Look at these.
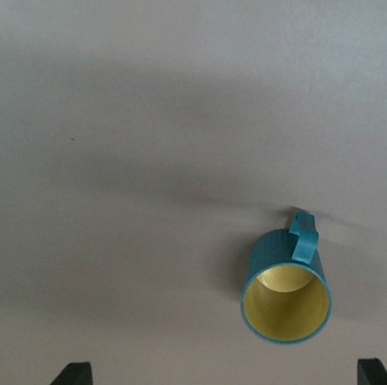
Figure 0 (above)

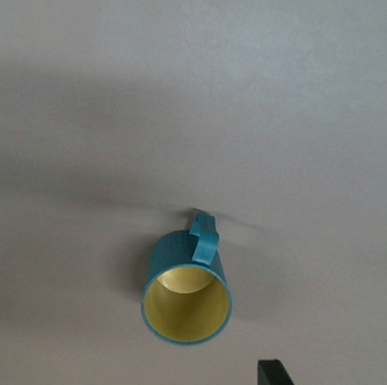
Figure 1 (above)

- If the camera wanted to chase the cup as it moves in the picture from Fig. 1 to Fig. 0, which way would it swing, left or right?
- Right.
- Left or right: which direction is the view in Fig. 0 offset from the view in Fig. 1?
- Left.
